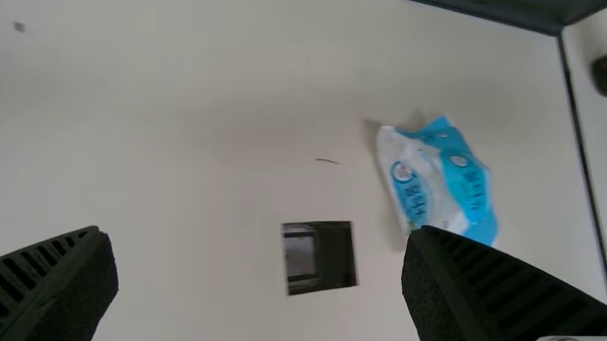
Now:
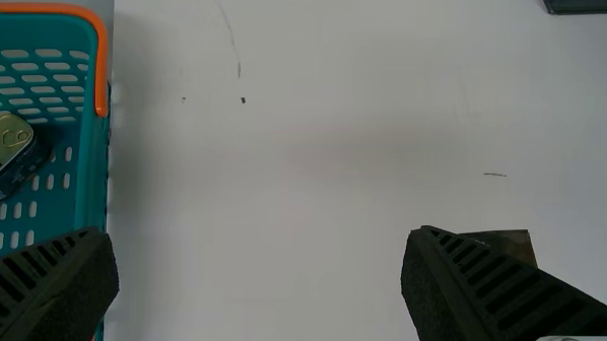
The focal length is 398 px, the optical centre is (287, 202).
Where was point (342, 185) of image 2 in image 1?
[154, 159]
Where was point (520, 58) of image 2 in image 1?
[367, 37]
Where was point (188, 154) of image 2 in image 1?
out of view
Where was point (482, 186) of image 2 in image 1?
[313, 172]
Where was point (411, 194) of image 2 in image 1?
[237, 176]
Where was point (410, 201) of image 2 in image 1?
[235, 184]
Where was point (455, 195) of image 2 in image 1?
[284, 180]
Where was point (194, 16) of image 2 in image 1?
out of view
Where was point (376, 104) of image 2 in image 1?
[207, 62]
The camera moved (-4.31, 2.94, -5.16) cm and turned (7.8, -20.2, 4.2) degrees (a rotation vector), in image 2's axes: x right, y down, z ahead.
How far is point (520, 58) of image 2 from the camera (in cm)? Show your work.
Match in image 1: (367, 37)
Lens distortion: small
Without the rotation = (367, 37) rotated by (-7.8, 20.2, -4.2) degrees = (510, 69)
Shift in y = 69 − 58 = 11 px
Pixels from centre = 69 − 202 = -133 px
Depth = (focal length × move down − pixels from centre × move ahead) / shift = (398 × 2.94 − (-133) × (-5.16)) / 11 = (1170.12 − 686.28) / 11 = 483.84 / 11 = 44.0 cm
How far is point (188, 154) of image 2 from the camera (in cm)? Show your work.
Match in image 1: out of view, so can't triangulate
Estimated depth ≈ 37.2 cm
